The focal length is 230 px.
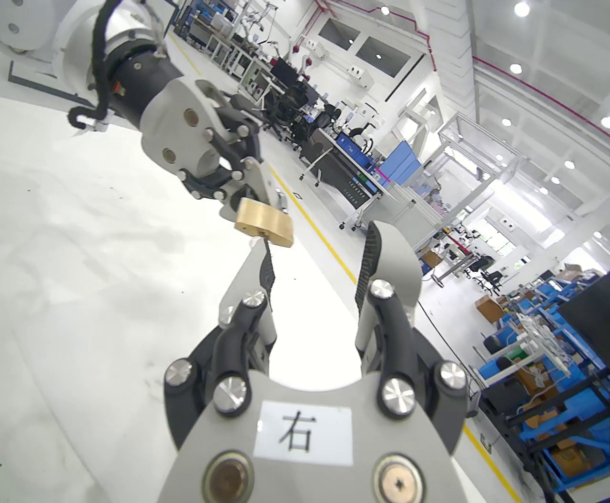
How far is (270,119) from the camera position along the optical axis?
4616 millimetres

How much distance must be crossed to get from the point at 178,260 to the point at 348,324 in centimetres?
33.1

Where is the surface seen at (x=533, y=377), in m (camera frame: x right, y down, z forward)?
(2.178, 1.369, 2.065)

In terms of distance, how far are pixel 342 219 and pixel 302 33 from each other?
6442 millimetres

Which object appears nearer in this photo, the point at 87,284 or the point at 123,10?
the point at 123,10

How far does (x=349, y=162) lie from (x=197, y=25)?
507.8 cm

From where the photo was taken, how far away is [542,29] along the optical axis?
11.334 feet

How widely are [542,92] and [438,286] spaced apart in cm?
469.7

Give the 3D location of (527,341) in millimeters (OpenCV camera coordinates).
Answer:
(2578, 1227, 2569)

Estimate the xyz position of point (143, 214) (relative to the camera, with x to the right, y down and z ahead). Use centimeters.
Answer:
(-25.7, -3.8, 33.3)

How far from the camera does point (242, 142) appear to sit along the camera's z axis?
0.566 feet

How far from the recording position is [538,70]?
4270mm

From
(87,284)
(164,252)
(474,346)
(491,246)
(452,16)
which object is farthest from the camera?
(491,246)

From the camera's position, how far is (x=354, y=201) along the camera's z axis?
10.392ft

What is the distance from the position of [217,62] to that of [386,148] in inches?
198.35

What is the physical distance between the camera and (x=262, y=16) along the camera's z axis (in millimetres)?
5040

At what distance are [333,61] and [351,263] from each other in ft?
22.823

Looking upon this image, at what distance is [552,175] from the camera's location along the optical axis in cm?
550.7

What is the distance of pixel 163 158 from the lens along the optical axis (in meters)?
0.175

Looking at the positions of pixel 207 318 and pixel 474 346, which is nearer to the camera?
pixel 207 318

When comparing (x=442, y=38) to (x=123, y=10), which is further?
(x=442, y=38)

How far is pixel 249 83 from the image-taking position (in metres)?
5.143

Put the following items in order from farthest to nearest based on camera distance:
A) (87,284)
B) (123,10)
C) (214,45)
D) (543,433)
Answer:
(214,45), (543,433), (87,284), (123,10)
